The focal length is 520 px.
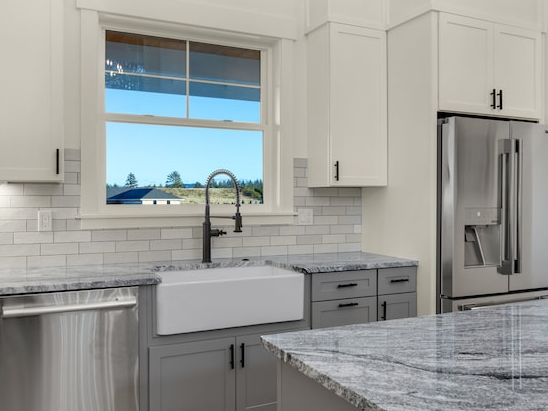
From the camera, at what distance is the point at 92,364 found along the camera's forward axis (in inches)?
99.2

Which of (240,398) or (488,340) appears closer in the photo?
(488,340)

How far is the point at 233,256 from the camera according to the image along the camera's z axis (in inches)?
137

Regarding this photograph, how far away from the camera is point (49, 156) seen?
2.73 m

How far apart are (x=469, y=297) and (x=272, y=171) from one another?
1561 mm

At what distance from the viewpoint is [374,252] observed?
12.3 feet

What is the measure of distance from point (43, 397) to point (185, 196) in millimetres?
1502

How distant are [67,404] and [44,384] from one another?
5.9 inches

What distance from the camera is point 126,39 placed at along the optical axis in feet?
11.0

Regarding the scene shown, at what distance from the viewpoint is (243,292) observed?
2800 millimetres

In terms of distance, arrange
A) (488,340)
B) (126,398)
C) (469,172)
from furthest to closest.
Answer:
(469,172) → (126,398) → (488,340)

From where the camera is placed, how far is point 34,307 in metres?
2.39

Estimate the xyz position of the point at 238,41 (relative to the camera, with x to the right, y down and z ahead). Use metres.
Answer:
(-0.25, -1.14, 3.64)

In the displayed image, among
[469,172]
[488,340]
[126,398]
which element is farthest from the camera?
[469,172]

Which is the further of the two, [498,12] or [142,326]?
[498,12]

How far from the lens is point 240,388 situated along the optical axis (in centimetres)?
284

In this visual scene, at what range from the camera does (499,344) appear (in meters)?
1.36

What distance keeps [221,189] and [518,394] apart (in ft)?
9.16

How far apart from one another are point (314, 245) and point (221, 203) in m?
0.74

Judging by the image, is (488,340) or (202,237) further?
(202,237)

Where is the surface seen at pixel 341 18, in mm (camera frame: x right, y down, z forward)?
(453, -1253, 3481)

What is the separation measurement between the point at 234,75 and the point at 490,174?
1.83 metres

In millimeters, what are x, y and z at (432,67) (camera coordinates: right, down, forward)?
(971, -845, 3171)
